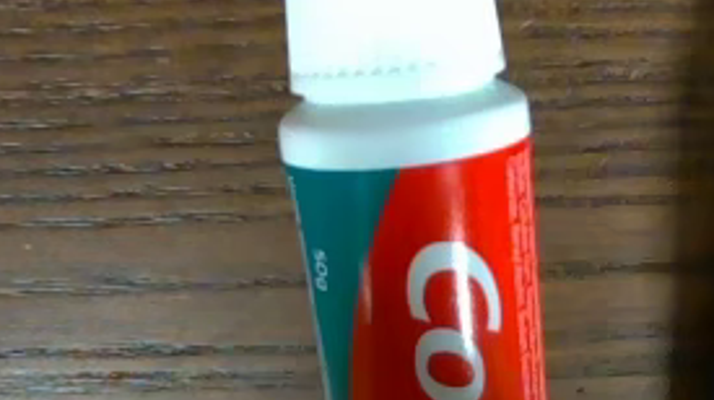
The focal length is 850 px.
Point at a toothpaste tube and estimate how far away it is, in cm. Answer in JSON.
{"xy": [403, 136], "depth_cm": 6.8}
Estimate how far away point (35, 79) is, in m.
0.09
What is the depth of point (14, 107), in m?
0.09
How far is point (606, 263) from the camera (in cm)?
9.0
